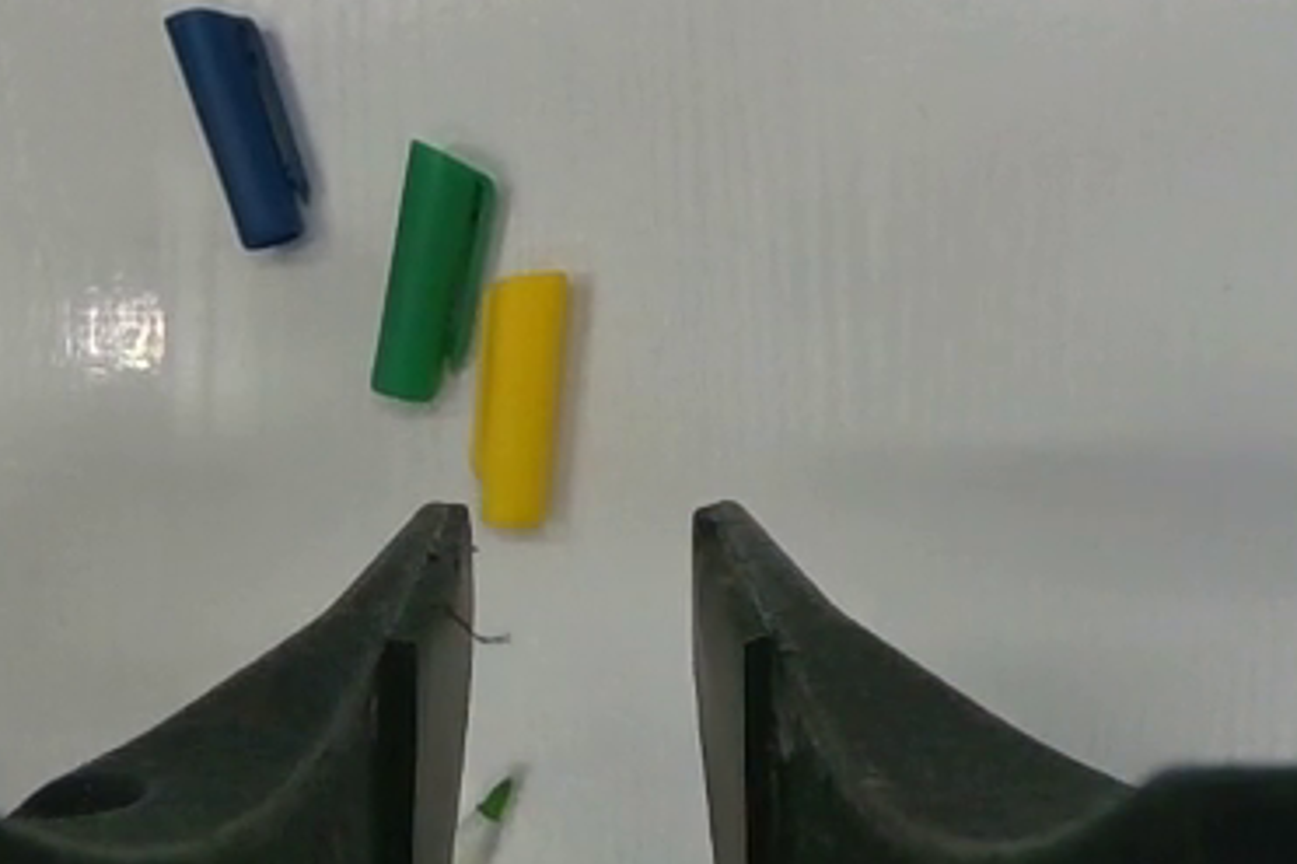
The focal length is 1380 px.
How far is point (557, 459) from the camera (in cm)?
22.7
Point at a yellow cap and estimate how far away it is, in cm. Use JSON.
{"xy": [522, 397], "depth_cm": 22.0}
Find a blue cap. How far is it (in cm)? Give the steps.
Pixel: (239, 134)
Edge pixels: (209, 8), (287, 244)
Size in pixels = √((287 − 209)² + (244 − 8)²) = 249 px
Physical size ≈ 4.2 cm
Depth = focal length × physical size ÷ size in pixels = 1380 × 4.2 ÷ 249 = 23.3 cm
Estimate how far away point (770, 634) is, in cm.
10.2
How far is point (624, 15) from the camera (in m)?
0.221
